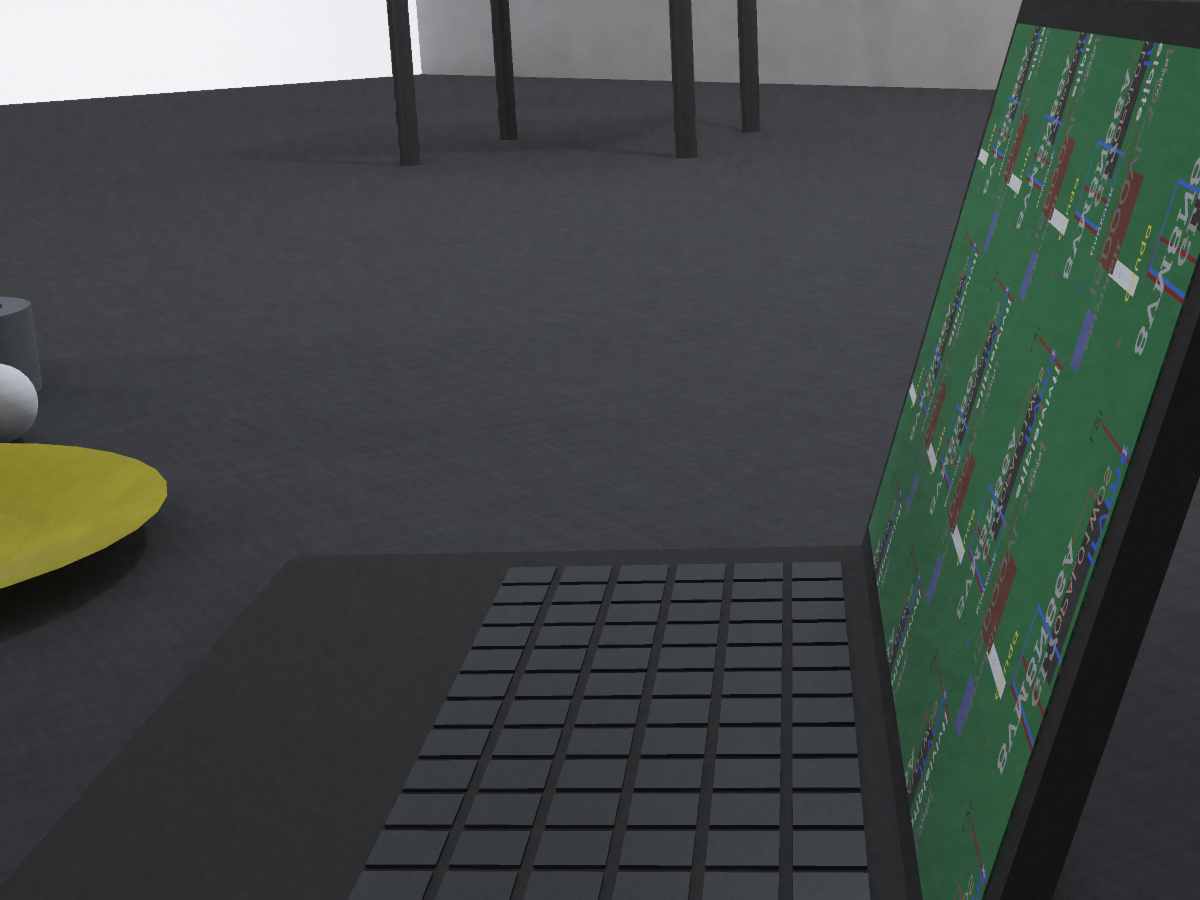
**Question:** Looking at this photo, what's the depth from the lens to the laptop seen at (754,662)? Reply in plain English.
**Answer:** Around 19.2 in.

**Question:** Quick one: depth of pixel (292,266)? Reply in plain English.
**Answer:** 55.6 in from the camera.

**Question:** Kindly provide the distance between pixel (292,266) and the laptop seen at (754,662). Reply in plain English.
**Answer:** Close to 39.1 in.

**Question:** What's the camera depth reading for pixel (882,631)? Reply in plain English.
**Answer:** 19.3 in or so.

